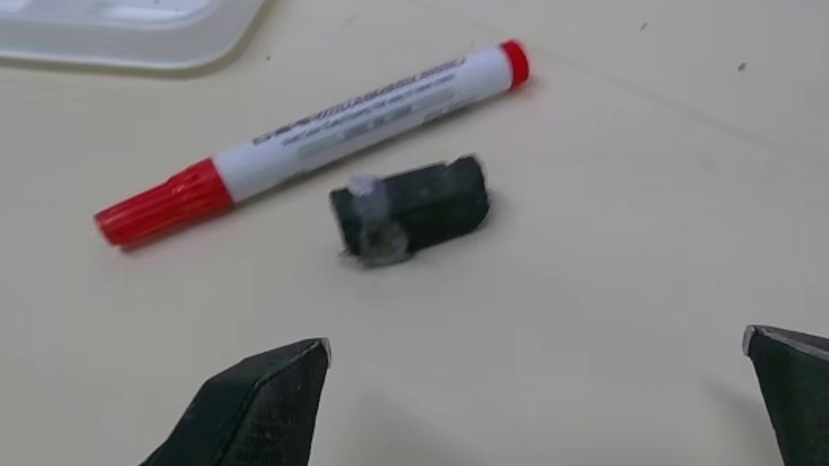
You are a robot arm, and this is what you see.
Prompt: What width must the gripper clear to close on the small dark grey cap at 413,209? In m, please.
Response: 0.019 m, roughly.

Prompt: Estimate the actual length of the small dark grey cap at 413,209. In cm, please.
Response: That's around 3.6 cm.

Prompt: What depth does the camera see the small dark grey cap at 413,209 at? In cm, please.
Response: 14.5 cm from the camera.

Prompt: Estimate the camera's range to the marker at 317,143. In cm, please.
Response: Depth: 16.2 cm.

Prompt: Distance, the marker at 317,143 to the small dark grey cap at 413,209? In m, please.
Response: Estimated: 0.037 m.

